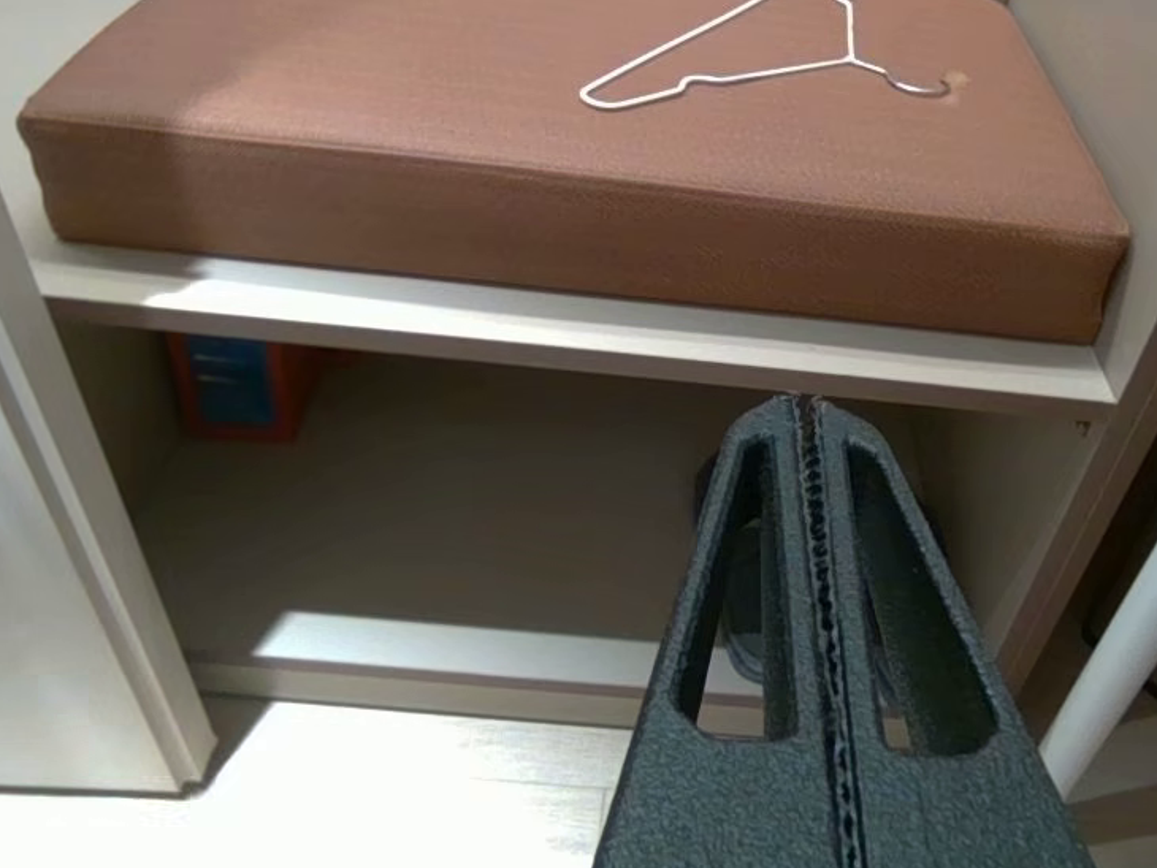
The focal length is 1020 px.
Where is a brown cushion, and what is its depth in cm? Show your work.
Pixel: (320, 114)
Endpoints: (70, 61), (1094, 166)
Size in the image = √((1094 − 70)² + (166 − 61)²) = 1029 px
Physical size ≈ 66.0 cm
Distance from the camera = focal length × physical size ÷ size in the image = 1020 × 66.0 ÷ 1029 = 65.4 cm
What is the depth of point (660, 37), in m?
0.75
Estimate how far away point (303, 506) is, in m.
0.97
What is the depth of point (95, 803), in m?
0.80
